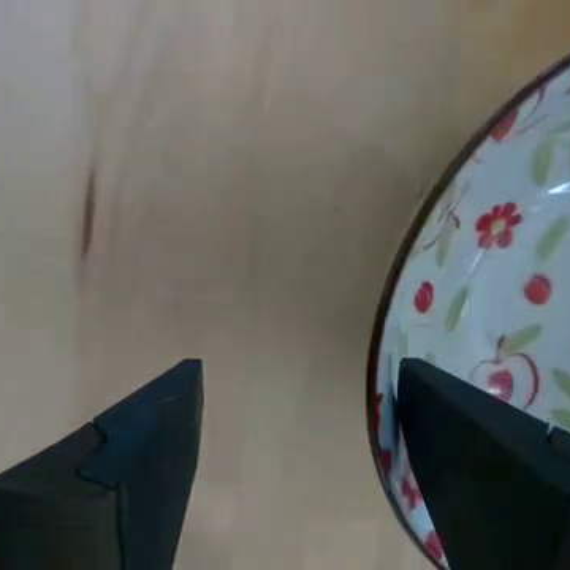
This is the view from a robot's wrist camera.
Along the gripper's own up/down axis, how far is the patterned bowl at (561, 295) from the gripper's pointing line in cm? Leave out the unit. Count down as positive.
-1.1
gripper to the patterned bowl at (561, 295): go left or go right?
right
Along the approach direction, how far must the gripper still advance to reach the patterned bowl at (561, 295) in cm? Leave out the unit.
2.3
